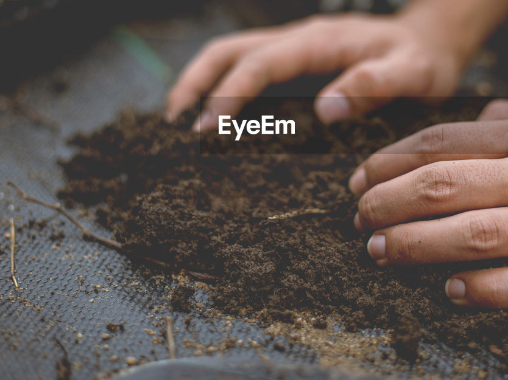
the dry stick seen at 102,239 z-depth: 9.4 in
